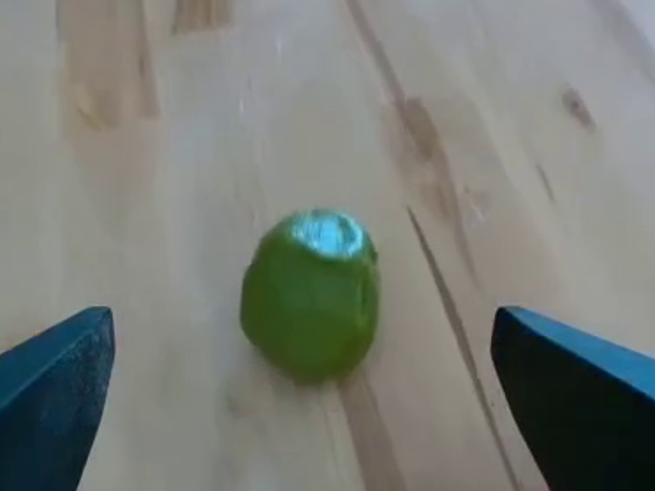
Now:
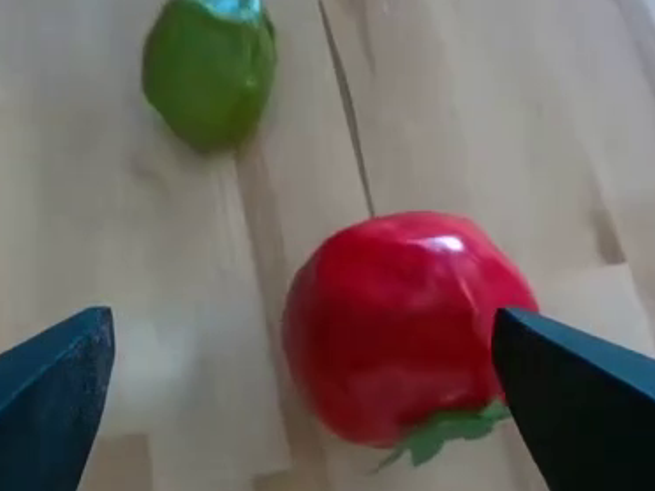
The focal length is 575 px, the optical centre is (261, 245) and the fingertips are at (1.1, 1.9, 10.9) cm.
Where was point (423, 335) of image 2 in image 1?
out of view
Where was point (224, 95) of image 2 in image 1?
[333, 335]
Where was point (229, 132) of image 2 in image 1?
[337, 370]
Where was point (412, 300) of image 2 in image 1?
out of view
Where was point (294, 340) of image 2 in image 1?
out of view
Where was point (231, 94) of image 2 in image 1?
[341, 333]
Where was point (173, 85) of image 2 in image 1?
[275, 323]
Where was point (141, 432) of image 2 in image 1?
out of view
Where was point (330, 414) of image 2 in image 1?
out of view
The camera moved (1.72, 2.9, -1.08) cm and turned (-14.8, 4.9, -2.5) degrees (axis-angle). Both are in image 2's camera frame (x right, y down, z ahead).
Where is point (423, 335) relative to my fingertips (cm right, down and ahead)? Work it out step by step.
Same point in image 1: out of view, so can't triangulate
Depth by eye ≈ 13.1 cm
Right of the camera = (x − centre x) × depth / focal length = (423 − 261) × 13.1 / 575 = 3.7 cm
Down from the camera = (y − centre y) × depth / focal length = (335 − 245) × 13.1 / 575 = 2.1 cm
Offset = (right, down, depth) − fingertips = (3.7, 2.1, 13.1) − (1.1, 1.9, 10.9) = (2.6, 0.2, 2.2) cm
Is that point where the fingertips would close? no
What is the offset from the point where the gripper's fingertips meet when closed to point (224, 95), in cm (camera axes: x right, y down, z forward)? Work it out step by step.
Same point in image 1: (333, 335)
Lens distortion: small
Corrected for the turn = (333, 335) rotated by (14.8, -4.9, 2.5) degrees = (282, 187)
Shift in y = 187 − 95 = 92 px
Pixels from centre = 187 − 245 = -58 px
Depth = (focal length × move down − pixels from centre × move ahead) / shift = (575 × 2.9 − (-58) × (-1.08)) / 92 = (1667.5 − 62.64) / 92 = 1604.86 / 92 = 17.4 cm
Right of the camera = (x − centre x) × depth / focal length = (224 − 261) × 17.4 / 575 = -1.1 cm
Down from the camera = (y − centre y) × depth / focal length = (95 − 245) × 17.4 / 575 = -4.5 cm
Offset = (right, down, depth) − fingertips = (-1.1, -4.5, 17.4) − (1.1, 1.9, 10.9) = (-2.2, -6.4, 6.5) cm
Is that point where the fingertips would close? no
